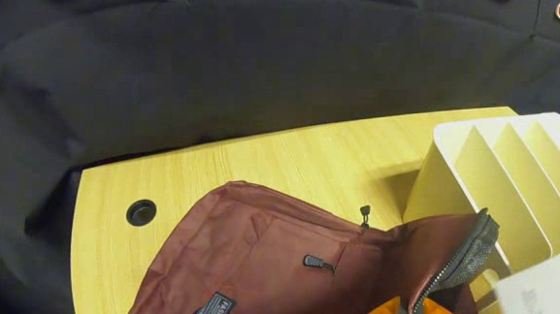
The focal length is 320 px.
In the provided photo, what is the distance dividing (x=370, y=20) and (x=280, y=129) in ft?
0.898

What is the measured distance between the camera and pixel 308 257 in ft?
1.045

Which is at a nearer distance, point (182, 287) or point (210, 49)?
point (182, 287)

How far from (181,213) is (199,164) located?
0.375ft

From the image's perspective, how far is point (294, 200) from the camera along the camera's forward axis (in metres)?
0.354

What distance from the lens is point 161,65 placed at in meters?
0.395

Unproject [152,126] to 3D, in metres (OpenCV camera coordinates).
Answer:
(-0.216, -0.057, 0.483)

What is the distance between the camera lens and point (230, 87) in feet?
1.520

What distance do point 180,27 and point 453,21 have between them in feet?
1.385

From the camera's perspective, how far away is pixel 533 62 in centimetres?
53.9

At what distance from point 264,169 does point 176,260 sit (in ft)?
0.914

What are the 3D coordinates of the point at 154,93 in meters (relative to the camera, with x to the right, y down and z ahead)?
(-0.195, -0.105, 0.432)

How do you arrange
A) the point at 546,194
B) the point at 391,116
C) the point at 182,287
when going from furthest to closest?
the point at 391,116
the point at 546,194
the point at 182,287

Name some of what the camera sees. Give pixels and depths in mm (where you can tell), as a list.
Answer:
- white bookshelf [511, 174]
- wooden table [308, 160]: 557 mm
- maroon schoolbag [249, 291]: 281 mm

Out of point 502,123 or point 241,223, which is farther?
point 502,123

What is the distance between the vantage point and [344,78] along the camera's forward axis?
1.645 feet

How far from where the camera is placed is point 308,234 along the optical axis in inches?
13.44

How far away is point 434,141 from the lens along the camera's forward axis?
0.351m
